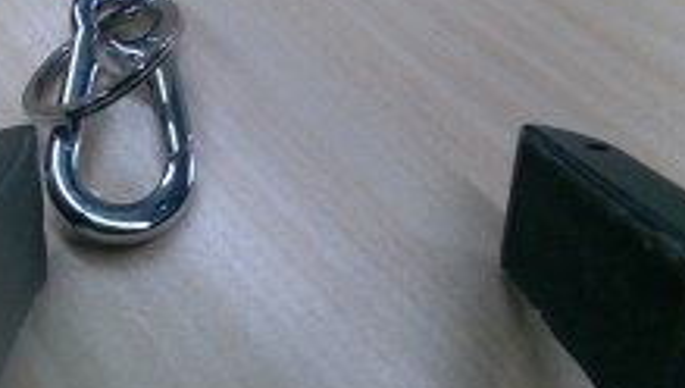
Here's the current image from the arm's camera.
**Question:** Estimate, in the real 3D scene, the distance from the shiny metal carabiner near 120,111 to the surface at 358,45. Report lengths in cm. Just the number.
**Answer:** 4.5

